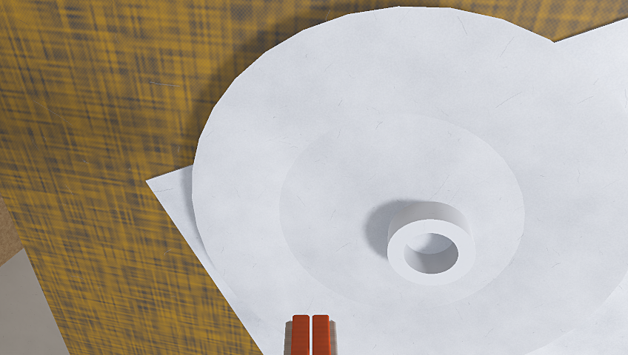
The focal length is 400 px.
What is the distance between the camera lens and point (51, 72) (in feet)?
0.844

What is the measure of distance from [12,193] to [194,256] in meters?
0.156

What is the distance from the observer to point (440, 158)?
23.0 centimetres

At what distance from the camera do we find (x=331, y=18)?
209 millimetres

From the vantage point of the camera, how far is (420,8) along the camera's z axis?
0.599 feet

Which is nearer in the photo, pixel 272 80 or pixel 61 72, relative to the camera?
pixel 272 80

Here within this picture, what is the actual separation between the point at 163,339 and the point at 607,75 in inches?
15.80

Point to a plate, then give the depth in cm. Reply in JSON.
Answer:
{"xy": [400, 143], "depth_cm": 23.0}

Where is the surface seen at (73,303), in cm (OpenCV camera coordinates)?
(-22.9, 12.1, 38.1)

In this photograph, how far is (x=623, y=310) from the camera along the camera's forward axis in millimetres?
263

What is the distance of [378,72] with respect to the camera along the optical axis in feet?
0.673

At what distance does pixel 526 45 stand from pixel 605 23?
0.042 meters

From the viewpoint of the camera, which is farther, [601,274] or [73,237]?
[73,237]

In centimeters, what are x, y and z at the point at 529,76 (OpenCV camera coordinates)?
(10.3, -4.8, 19.0)

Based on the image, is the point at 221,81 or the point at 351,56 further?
the point at 221,81

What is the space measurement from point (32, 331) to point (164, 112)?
2.158 m

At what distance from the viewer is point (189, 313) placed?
356 millimetres

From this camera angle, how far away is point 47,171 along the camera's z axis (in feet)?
0.991
